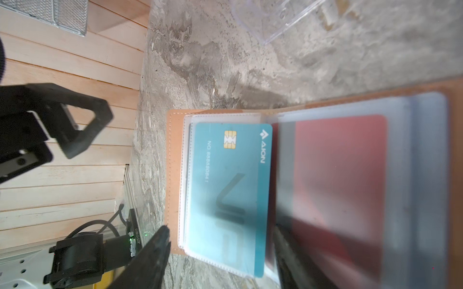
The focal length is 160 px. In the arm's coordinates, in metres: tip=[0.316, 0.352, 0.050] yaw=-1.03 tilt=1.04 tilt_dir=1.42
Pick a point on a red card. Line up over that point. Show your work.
Red card: at (338, 187)
Where the gripper would land: (224, 234)
Error right in the image ≈ 0.051 m
Error up in the image ≈ 0.029 m
Image right, in the arm's axes = (cos(yaw), sin(yaw)) = (cos(-1.03), sin(-1.03)) = (0.515, -0.857)
Image up, in the arm's axes = (-sin(yaw), cos(yaw)) = (0.857, 0.515)
Move = error right * image right + error up * image up = 0.051 * (0.515, -0.857) + 0.029 * (0.857, 0.515) = (0.051, -0.029) m
New position = tip + move = (0.316, 0.352) + (0.051, -0.029) = (0.367, 0.323) m
Length of the move = sqrt(0.051^2 + (-0.029)^2) = 0.059 m
Already lined up (within 0.02 m)? 0.059 >= 0.02, so no
